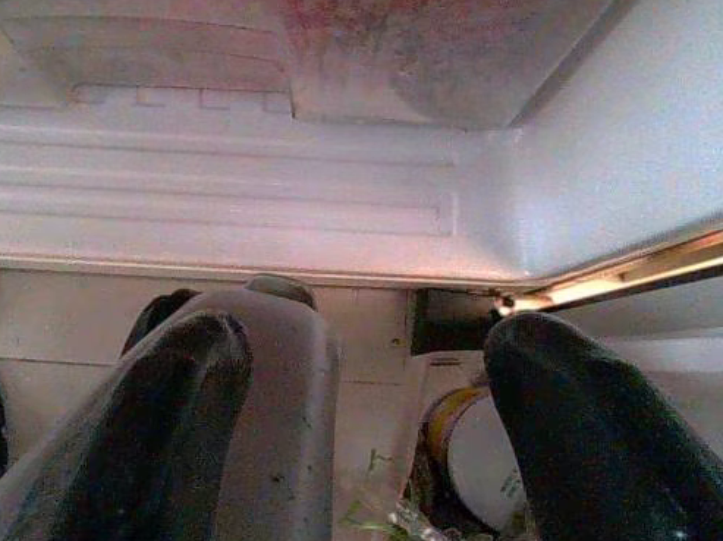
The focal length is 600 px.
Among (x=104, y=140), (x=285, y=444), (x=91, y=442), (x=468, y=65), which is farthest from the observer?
(x=104, y=140)

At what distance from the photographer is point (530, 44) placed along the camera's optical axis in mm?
337

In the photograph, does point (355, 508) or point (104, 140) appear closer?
point (104, 140)

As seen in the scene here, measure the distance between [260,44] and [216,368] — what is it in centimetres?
32.3

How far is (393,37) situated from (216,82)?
14.5 centimetres

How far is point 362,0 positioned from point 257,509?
274 mm

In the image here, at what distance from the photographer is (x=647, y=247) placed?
0.33 m

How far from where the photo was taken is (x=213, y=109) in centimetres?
44.7

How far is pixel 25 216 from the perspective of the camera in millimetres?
442

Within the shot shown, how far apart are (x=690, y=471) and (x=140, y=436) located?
58 mm

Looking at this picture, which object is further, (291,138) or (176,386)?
(291,138)

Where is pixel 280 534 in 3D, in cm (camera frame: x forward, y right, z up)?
(9.8, -1.4, -4.5)

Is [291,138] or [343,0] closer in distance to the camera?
[343,0]

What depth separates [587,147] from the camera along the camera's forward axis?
0.39m

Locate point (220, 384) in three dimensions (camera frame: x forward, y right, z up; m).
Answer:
(0.084, -0.020, -0.017)

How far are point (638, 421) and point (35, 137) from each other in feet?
1.58

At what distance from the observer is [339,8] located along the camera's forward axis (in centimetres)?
31.6

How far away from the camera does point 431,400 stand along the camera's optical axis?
0.54m

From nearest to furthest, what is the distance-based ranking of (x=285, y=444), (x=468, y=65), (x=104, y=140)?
(x=285, y=444), (x=468, y=65), (x=104, y=140)

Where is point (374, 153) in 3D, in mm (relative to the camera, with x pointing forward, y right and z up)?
(457, 10, 89)

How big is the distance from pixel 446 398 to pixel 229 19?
0.36m

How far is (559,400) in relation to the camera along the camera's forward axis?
0.08 m

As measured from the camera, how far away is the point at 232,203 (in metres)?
0.45
